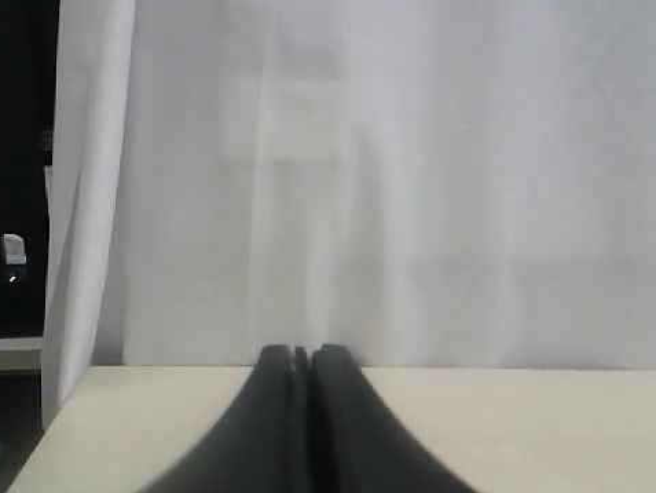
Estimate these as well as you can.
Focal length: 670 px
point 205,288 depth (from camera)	680 mm
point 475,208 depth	685 mm
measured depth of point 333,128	649 mm
